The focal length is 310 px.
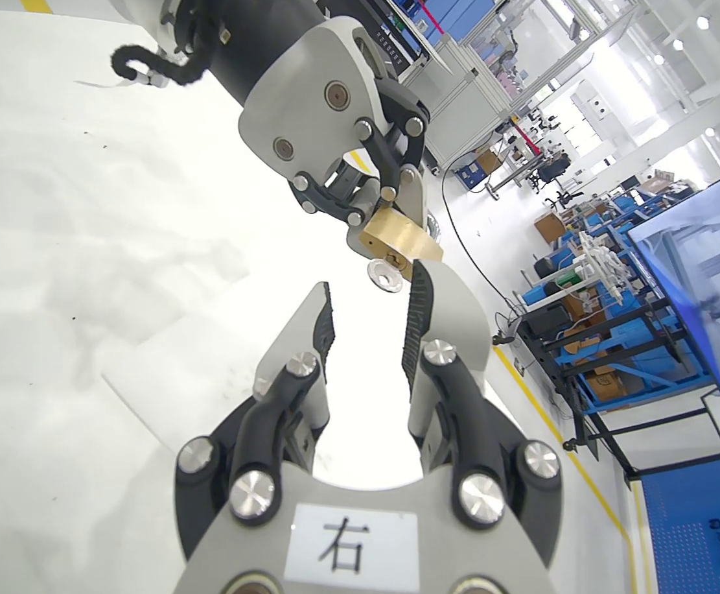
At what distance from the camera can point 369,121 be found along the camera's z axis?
0.430 feet

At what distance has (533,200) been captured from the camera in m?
6.425

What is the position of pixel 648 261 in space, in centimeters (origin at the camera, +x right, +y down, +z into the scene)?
(169.7, -20.5, 174.5)

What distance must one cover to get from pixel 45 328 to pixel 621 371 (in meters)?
3.302

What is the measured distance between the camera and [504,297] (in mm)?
2887

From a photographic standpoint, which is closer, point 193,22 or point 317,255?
point 193,22

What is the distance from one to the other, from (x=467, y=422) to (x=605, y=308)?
10.487 feet

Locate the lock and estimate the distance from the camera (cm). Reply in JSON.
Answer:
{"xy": [401, 238], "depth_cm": 15.7}

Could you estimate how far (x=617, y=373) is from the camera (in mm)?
2463

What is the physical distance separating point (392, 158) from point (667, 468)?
11.942ft

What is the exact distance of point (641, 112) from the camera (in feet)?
16.406

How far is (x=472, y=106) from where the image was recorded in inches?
114.86

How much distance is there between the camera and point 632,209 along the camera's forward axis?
4.843 meters

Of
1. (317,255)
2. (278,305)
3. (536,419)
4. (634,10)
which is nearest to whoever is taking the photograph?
(278,305)

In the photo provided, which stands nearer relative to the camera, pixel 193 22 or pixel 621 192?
pixel 193 22

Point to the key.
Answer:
[383, 273]

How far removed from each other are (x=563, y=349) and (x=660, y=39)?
19.717ft

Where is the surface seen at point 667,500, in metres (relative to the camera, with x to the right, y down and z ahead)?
(2.383, 1.580, 2.226)

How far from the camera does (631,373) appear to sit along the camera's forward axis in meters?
2.394
